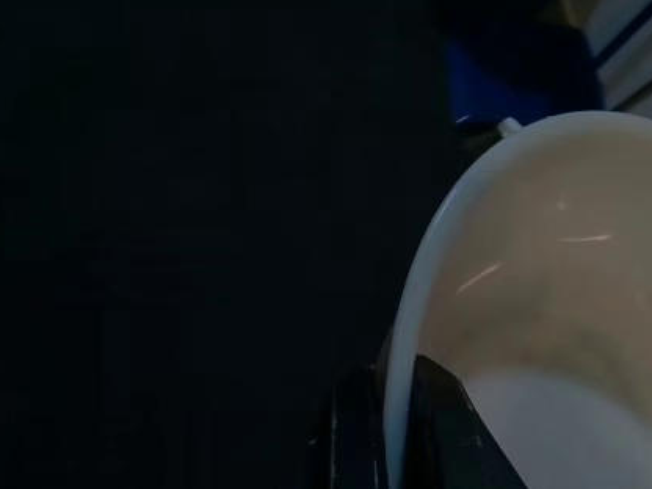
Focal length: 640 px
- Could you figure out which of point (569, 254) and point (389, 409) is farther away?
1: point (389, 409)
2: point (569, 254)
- 2
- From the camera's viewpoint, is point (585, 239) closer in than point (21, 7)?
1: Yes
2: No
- 1
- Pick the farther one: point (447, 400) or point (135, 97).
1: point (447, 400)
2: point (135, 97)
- 2
